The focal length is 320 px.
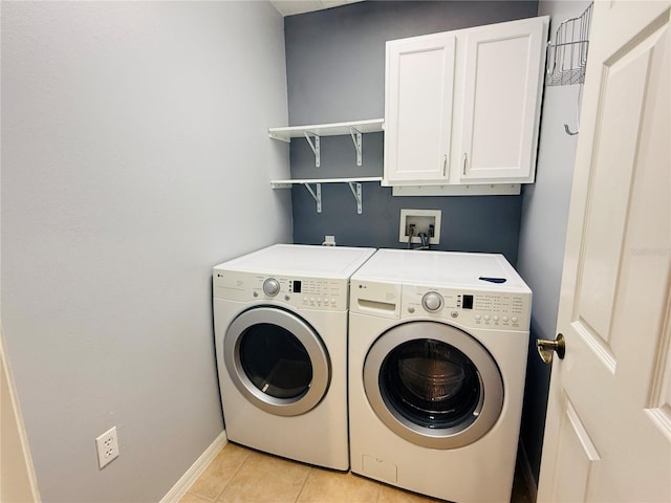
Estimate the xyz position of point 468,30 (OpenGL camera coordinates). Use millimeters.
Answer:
(611, 1017, -1487)

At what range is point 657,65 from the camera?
48cm

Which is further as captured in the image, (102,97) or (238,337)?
(238,337)

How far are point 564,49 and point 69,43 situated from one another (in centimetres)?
172

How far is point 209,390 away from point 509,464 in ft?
4.45

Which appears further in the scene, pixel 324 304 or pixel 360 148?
pixel 360 148

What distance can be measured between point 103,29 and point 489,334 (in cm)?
165

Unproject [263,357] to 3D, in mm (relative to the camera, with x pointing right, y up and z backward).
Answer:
(-360, -533, -1616)

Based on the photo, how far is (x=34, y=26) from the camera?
849 millimetres

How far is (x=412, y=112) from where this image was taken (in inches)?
64.4

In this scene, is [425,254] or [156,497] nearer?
[156,497]

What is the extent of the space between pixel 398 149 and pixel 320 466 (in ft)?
5.43

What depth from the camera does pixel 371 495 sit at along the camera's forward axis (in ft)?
4.77

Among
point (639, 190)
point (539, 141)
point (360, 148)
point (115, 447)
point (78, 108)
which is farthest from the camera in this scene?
point (360, 148)

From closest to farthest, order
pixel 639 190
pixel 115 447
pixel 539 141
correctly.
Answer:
1. pixel 639 190
2. pixel 115 447
3. pixel 539 141

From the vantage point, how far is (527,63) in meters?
1.44

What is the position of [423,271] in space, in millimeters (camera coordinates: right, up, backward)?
(384, -90, -1418)

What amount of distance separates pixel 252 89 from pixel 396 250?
4.00 feet

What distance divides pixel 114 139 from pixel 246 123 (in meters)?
0.81

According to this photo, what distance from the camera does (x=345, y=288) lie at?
1352 millimetres

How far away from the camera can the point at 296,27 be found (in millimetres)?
2082

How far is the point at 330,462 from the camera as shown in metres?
1.54

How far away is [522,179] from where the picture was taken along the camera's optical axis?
1.54 meters
